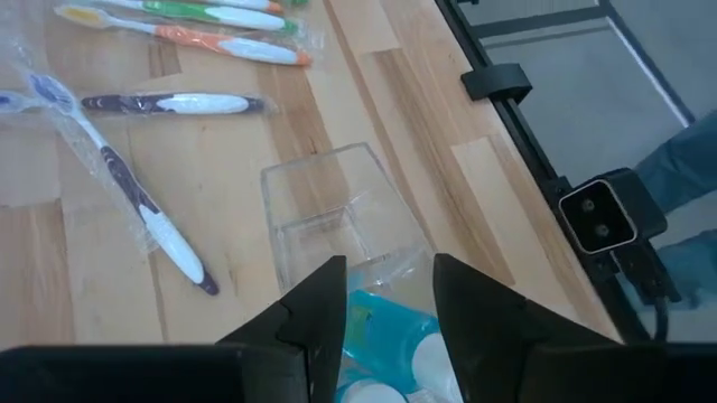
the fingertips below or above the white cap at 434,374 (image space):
Above.
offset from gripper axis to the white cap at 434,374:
Right by 1.8 cm; down by 5.5 cm.
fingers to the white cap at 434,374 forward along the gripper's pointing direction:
1.3 cm.
